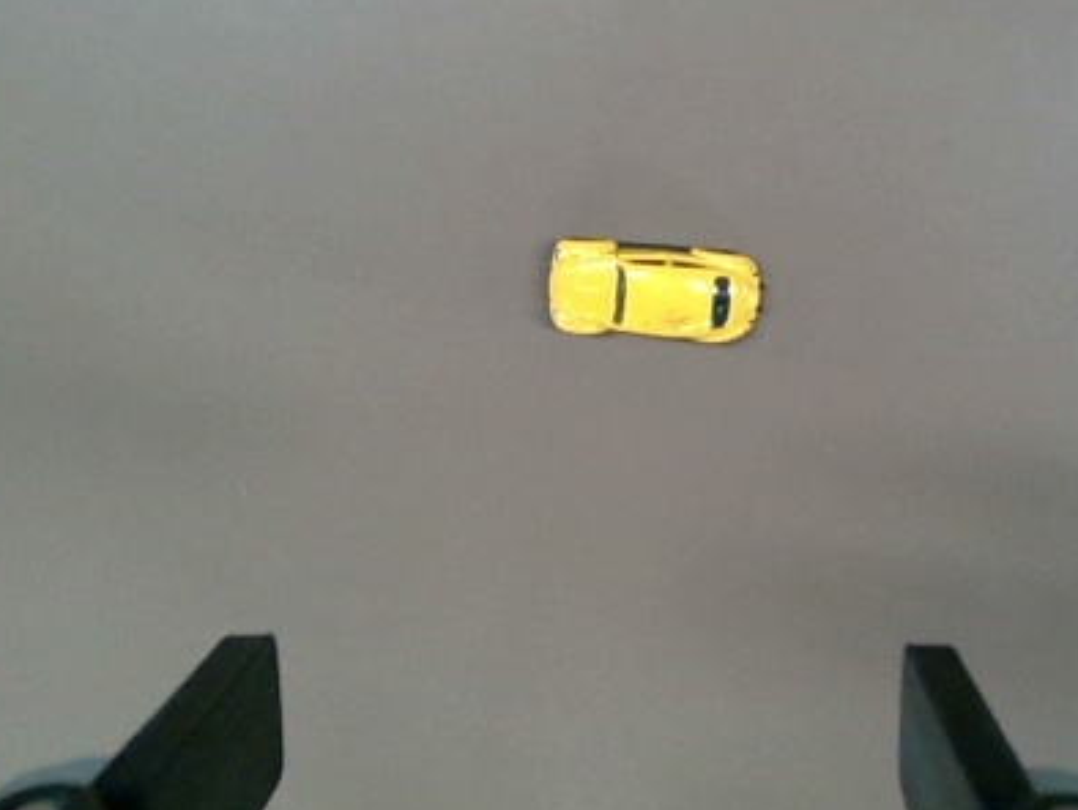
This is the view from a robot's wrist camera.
Does the yellow beetle car near column 671, row 291 surpass 2.2 centimeters in width? Yep.
How long is the yellow beetle car near column 671, row 291 at its longest point? Use a full sentence. Along its longest axis, the yellow beetle car near column 671, row 291 measures 10.5 centimeters.
Find the distance between the yellow beetle car near column 671, row 291 and the camera. Use a full sentence. The yellow beetle car near column 671, row 291 lies at roughly 51.7 centimeters from the camera.
